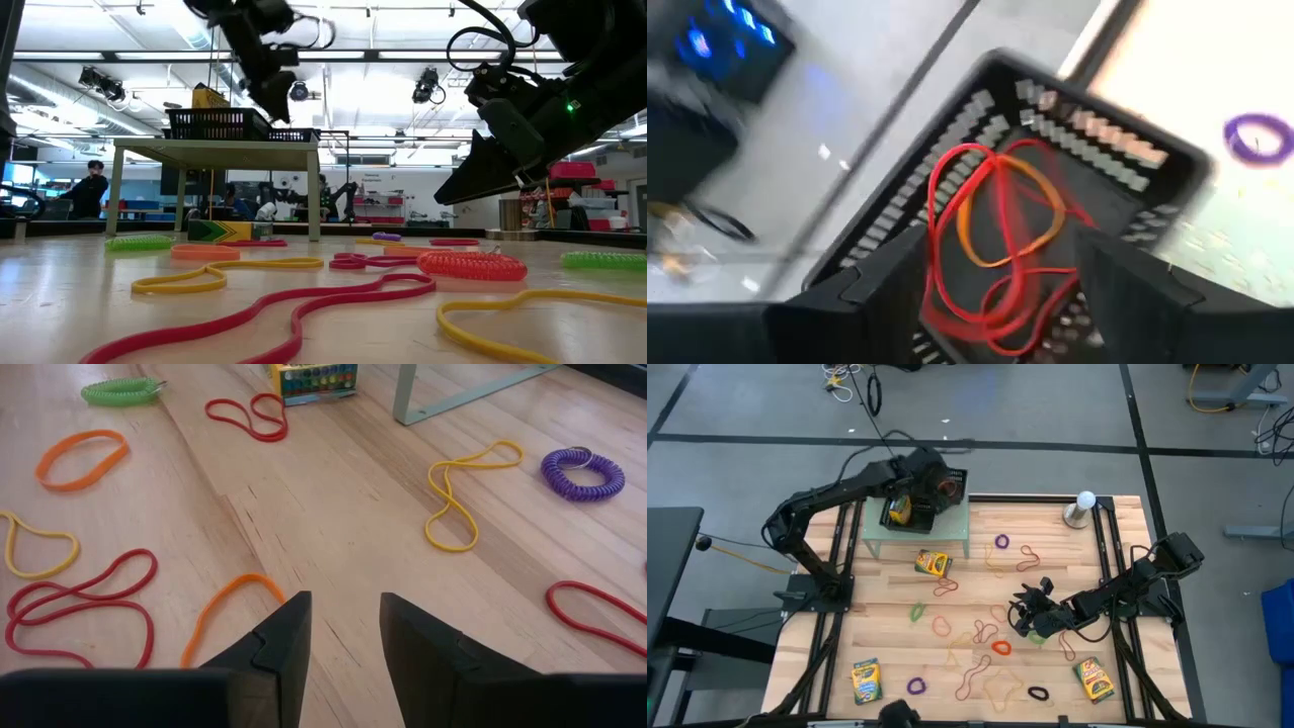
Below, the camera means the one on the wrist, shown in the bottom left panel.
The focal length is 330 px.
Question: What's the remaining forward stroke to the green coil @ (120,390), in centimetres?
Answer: Moving straight along its axis, the tool tip reaches the level of the green coil @ (120,390) after 23.0 centimetres.

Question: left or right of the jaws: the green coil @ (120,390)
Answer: Relative to my fingers, the green coil @ (120,390) is on my left.

